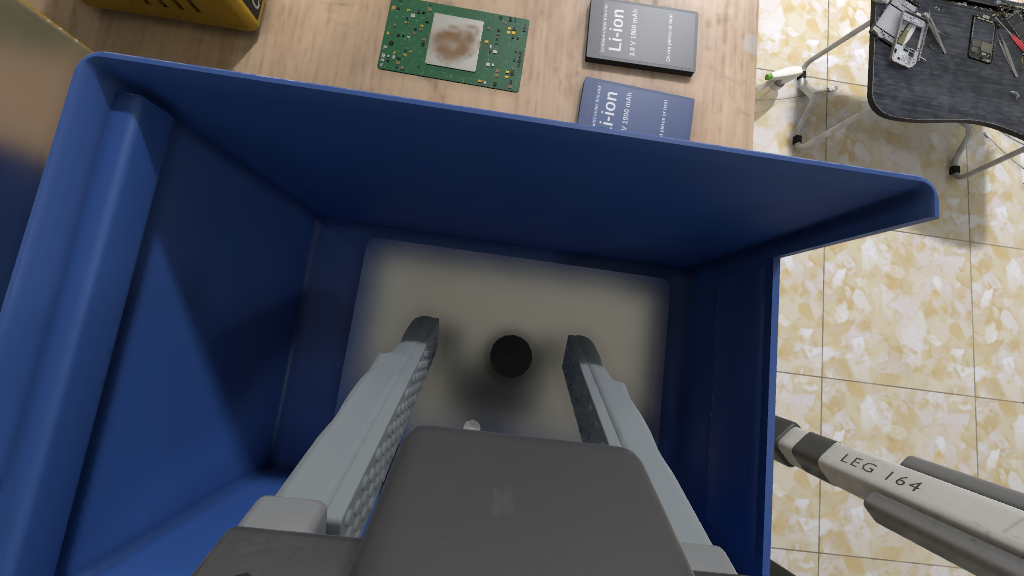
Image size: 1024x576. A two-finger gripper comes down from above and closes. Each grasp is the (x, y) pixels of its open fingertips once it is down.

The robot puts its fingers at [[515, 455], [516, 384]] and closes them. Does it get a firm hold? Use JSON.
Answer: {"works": false, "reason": "misses"}

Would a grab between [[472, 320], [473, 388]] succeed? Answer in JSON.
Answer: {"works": false, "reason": "slips"}

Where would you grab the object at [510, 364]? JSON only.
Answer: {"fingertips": [[488, 390], [529, 321]]}

